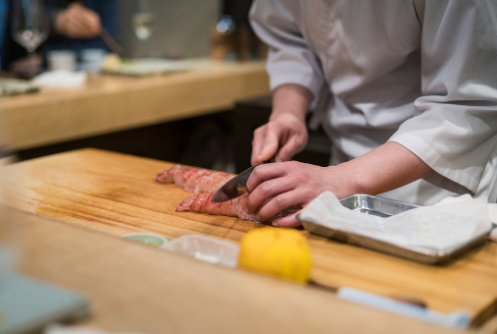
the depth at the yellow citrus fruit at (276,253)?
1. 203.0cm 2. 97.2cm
2. 97.2cm
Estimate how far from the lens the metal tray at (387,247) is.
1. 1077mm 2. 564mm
1. 1077mm
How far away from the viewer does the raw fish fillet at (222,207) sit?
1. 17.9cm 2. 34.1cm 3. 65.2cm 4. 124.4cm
4. 124.4cm
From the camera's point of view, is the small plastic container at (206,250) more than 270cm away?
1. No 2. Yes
1. No
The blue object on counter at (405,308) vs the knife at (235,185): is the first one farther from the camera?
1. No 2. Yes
1. No
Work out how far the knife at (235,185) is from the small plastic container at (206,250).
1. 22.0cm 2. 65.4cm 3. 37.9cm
1. 22.0cm
